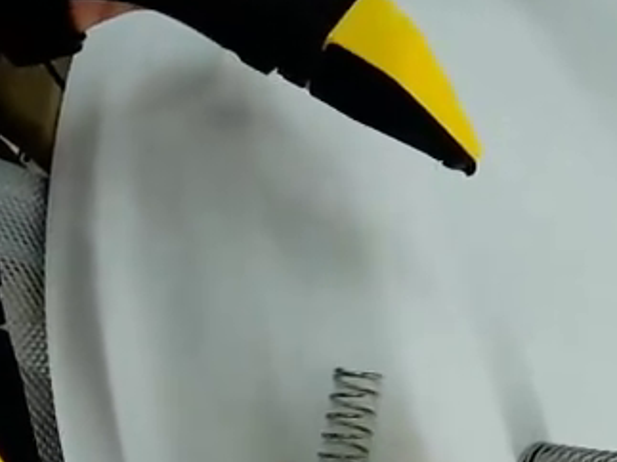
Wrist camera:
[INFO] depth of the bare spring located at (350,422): 11.9 cm.
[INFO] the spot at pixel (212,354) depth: 13.3 cm.
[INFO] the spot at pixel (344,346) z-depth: 13.1 cm.
